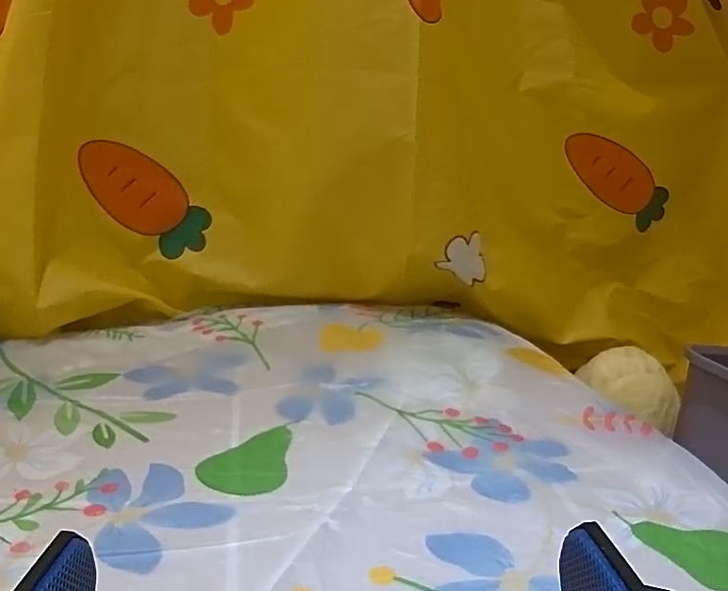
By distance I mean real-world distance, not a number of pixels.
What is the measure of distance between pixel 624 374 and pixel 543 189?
0.773ft

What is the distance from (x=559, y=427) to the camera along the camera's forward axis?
1.360ft

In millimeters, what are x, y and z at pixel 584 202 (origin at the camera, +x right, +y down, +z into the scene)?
(272, -122, 672)

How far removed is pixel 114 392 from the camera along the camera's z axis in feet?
1.416

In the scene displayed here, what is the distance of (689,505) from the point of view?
317mm

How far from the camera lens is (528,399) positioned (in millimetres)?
451

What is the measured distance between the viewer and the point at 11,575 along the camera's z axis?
0.733 feet

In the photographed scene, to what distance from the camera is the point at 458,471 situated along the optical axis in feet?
1.172

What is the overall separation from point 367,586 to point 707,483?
0.256m

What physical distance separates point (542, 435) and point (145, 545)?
28.8 cm

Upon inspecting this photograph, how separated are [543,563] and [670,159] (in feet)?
1.925

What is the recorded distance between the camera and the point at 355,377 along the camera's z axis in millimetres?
476

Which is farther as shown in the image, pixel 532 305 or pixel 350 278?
pixel 532 305

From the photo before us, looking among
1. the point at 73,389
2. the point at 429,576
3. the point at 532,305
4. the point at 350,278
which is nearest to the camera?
the point at 429,576

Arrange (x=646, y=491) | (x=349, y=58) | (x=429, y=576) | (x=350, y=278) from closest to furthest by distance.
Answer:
(x=429, y=576) < (x=646, y=491) < (x=349, y=58) < (x=350, y=278)

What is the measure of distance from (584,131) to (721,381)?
1.278ft

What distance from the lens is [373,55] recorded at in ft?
1.618

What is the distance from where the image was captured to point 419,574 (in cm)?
26.1

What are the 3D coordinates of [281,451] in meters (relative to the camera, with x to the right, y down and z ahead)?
(-0.055, 0.103, 0.369)

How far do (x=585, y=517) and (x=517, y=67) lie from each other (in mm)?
510

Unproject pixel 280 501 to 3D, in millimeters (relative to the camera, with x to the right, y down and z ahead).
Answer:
(-48, 119, 315)

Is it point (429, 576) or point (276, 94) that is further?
point (276, 94)

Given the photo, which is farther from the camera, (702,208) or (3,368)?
(702,208)
